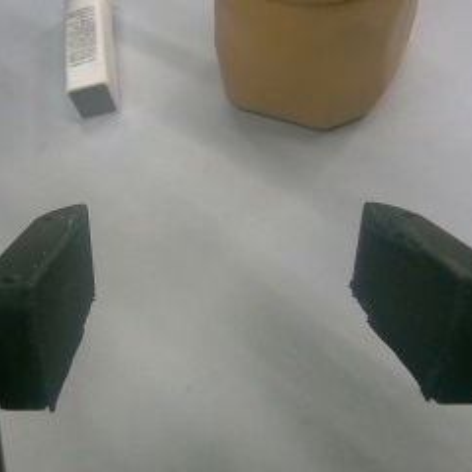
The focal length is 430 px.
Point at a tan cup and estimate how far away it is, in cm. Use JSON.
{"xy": [309, 52], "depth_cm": 13.8}
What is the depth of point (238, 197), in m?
0.17
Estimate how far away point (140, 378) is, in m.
0.14
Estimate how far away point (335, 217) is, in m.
0.15
